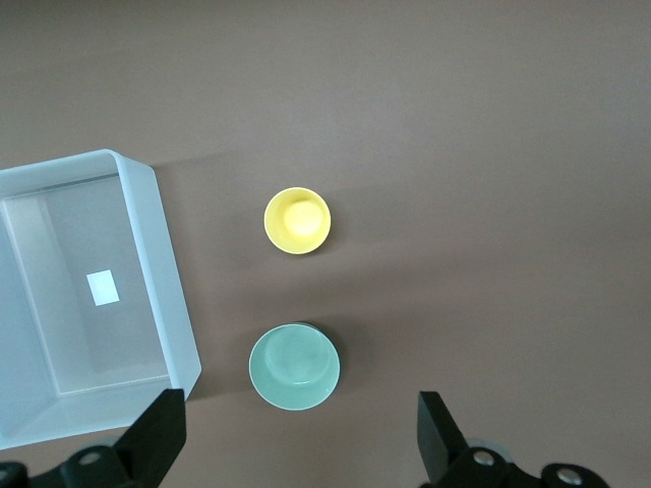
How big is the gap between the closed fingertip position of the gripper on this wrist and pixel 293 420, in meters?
0.44

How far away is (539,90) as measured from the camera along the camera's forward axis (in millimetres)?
499

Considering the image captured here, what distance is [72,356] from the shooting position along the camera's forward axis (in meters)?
0.55

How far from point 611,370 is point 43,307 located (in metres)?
0.80

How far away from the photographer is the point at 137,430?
0.387 ft

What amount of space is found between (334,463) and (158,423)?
1.696ft

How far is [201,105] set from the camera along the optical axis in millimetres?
508

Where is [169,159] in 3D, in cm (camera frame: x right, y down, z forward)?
(-21.0, -11.8, 51.7)

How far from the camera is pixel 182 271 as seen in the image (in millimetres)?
538

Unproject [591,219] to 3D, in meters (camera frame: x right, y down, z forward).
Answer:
(0.352, -0.039, 0.523)

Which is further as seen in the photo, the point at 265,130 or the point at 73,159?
the point at 265,130

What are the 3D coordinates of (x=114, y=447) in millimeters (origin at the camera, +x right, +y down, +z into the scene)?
(-62, 57, 112)

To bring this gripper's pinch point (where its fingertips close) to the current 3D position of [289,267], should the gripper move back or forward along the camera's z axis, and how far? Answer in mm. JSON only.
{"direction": "forward", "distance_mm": 375}

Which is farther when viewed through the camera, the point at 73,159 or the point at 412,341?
the point at 412,341

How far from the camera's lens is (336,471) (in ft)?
1.88

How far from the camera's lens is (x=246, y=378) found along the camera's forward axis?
1.826 ft

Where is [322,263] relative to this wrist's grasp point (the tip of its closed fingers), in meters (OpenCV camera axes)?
(0.003, -0.041, 0.374)

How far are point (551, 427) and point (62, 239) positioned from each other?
0.73m

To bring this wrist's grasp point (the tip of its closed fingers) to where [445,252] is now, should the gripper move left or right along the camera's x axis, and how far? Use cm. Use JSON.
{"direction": "right", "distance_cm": 16.7}

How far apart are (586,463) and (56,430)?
0.71m

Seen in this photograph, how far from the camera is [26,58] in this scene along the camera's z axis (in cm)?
50.1

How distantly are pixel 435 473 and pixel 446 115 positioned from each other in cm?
46.9

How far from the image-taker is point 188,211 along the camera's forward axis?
0.53 meters

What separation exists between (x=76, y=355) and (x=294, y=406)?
1.038 ft
